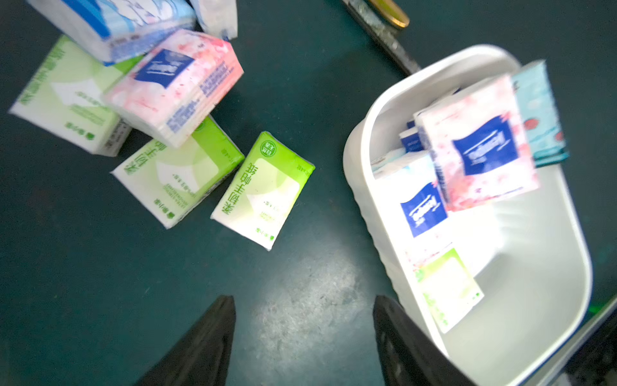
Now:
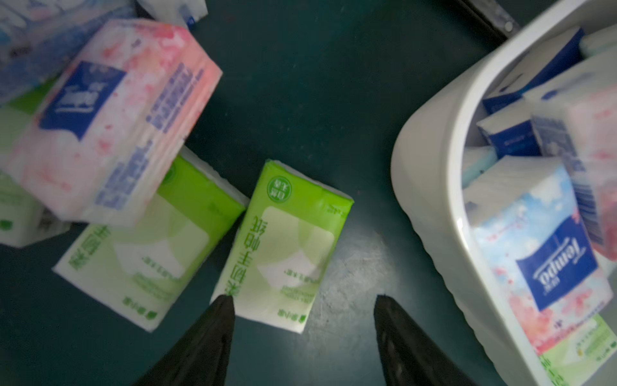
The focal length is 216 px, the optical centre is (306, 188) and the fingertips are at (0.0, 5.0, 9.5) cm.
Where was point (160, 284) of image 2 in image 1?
[181, 195]
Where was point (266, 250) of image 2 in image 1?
[254, 185]
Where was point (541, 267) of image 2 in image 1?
[414, 209]
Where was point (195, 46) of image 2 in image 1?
[233, 53]
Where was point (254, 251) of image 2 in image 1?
[246, 185]
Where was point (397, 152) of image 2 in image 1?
[346, 145]
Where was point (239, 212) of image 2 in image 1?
[240, 159]
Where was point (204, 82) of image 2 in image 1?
[233, 75]
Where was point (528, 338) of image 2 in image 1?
[407, 257]
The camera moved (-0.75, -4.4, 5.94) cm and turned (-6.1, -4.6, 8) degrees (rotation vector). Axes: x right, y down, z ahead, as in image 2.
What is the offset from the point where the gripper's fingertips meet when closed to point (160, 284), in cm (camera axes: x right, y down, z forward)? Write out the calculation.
Same point in image 1: (181, 195)
Lens distortion: small
Corrected for the turn = (181, 195) rotated by (6.1, 4.6, -8) degrees = (204, 188)
Parallax in y = 188 - 284 = -96 px
Pixels from centre = 188 - 188 = 0 px
Depth = (focal length * move down - pixels from centre * move ahead) / parallax = (216 * (-4.4) - 0 * 5.94) / (-96) = (-950.4 - 0) / (-96) = -950.4 / (-96) = 9.9 cm
Right of the camera ≈ -6.7 cm
Down from the camera ≈ 4.2 cm
Offset = (right, down, depth) - fingertips = (-6.7, 4.2, 9.9) - (0.0, 5.0, 9.5) = (-6.7, -0.8, 0.4) cm
Between the fingers? no
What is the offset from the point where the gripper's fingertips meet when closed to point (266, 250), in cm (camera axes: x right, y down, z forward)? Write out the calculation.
Same point in image 1: (254, 185)
Lens distortion: small
Corrected for the turn = (254, 185) rotated by (6.1, 4.6, -8) degrees = (270, 168)
Parallax in y = 168 - 250 = -82 px
Pixels from centre = 168 - 188 = -20 px
Depth = (focal length * move down - pixels from centre * move ahead) / parallax = (216 * (-4.4) - (-20) * 5.94) / (-82) = (-950.4 - (-118.8)) / (-82) = -831.6 / (-82) = 10.1 cm
Right of the camera ≈ -1.8 cm
Down from the camera ≈ 2.7 cm
Offset = (right, down, depth) - fingertips = (-1.8, 2.7, 10.1) - (0.0, 5.0, 9.5) = (-1.8, -2.3, 0.6) cm
Between the fingers? no
